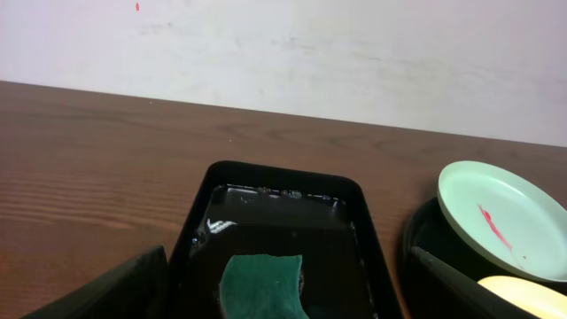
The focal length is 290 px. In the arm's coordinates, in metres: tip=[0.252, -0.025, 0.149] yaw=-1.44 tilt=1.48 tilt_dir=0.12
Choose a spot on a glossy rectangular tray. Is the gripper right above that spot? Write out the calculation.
Glossy rectangular tray: at (283, 171)
Spot straight below the gripper: below the picture
Error right in the picture: about 0.015 m
Error up in the picture: about 0.224 m
Picture right, in the arm's axes = (cos(yaw), sin(yaw)) = (cos(-1.44), sin(-1.44)) = (0.130, -0.991)
Picture up, in the arm's axes = (-sin(yaw), cos(yaw)) = (0.991, 0.130)
Move = error right * picture right + error up * picture up = 0.015 * (0.130, -0.991) + 0.224 * (0.991, 0.130) = (0.224, 0.014) m
Target = tip + move = (0.252, -0.025) + (0.224, 0.014) = (0.476, -0.011) m
Distance to move = sqrt(0.224^2 + 0.014^2) = 0.224 m
Lined up (within 0.02 m)? 0.224 >= 0.02, so no
